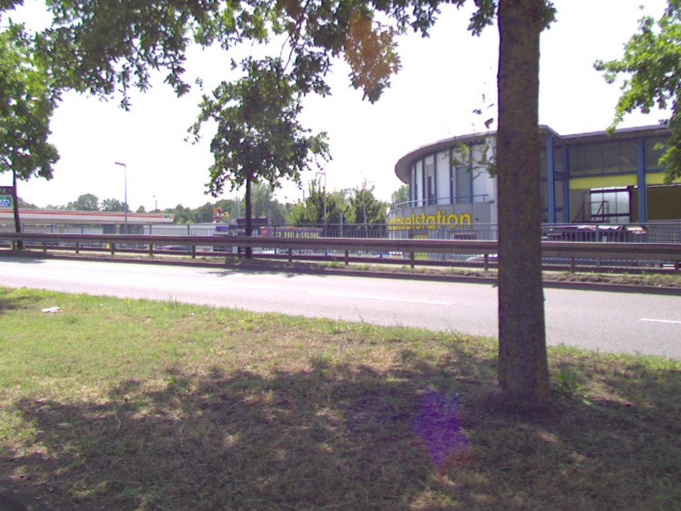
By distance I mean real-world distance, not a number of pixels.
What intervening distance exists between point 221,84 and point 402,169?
1172 inches

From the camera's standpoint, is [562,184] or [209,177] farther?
[562,184]

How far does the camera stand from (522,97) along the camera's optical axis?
4262 mm

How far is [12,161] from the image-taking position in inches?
1008

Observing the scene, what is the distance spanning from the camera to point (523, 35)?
4264 mm

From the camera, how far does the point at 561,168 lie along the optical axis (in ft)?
105

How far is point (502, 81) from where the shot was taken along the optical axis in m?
4.34

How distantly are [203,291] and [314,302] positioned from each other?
3.17m

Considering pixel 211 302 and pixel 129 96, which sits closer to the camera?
pixel 129 96

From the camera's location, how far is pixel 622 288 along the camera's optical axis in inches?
500

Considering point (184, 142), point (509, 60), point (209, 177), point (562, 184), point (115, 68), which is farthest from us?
point (562, 184)

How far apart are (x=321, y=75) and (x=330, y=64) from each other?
0.31 m

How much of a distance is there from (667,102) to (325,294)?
8.59 meters

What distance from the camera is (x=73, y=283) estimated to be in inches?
622

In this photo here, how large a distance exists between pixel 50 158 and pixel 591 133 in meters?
22.7

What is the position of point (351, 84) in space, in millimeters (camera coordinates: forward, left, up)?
(6410, -102, 1646)

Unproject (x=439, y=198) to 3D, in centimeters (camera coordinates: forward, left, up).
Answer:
(3174, -476, 270)

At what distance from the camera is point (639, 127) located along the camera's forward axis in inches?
1029

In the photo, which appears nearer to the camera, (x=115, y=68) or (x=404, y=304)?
(x=115, y=68)

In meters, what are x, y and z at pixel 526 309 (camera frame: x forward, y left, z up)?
(10.33, -2.88, -0.80)

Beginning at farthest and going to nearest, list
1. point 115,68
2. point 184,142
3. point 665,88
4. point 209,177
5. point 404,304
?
1. point 209,177
2. point 184,142
3. point 665,88
4. point 404,304
5. point 115,68

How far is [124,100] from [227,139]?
14652 mm

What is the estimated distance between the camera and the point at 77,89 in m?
4.86
